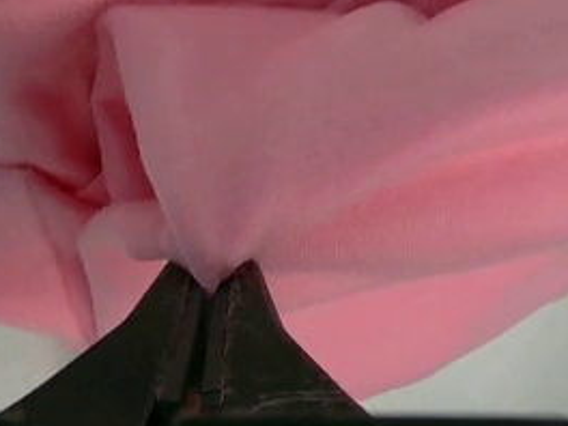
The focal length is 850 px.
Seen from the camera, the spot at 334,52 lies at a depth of 16.9 centimeters.
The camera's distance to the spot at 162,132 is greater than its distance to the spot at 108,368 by 5.5 centimeters.
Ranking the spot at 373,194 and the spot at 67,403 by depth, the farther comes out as the spot at 373,194.
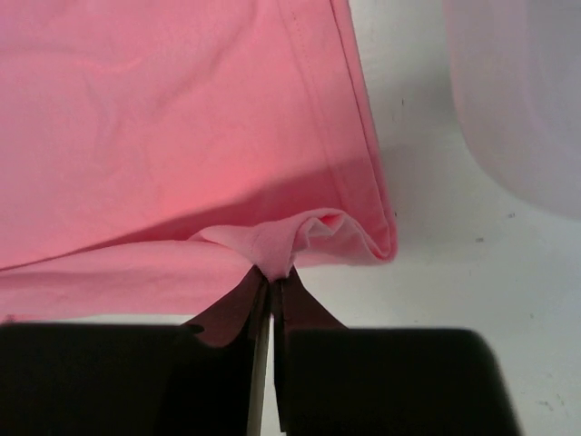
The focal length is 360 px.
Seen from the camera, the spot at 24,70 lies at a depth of 20.6 centimeters.
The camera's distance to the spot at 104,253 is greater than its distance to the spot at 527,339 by 3.8 centimeters.
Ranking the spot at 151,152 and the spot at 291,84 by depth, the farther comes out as the spot at 151,152.
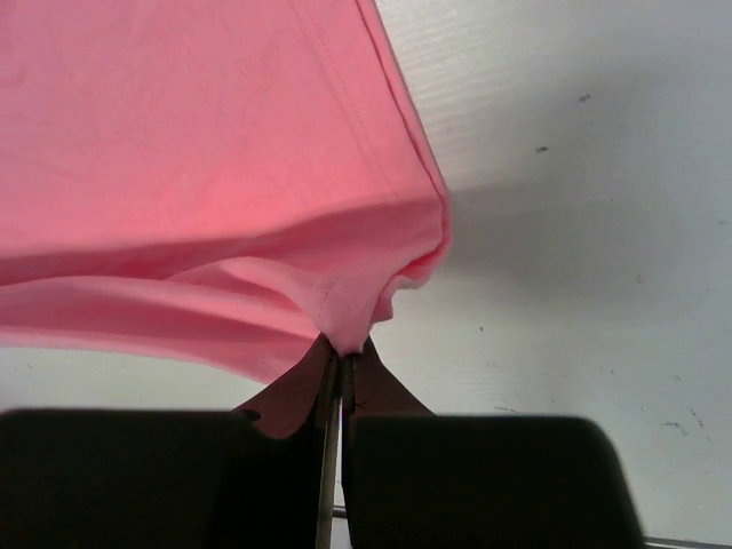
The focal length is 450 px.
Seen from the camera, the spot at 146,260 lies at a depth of 25.7 centimeters.
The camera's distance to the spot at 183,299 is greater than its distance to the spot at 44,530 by 23.4 centimeters.
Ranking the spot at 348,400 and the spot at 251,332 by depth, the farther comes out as the spot at 251,332.
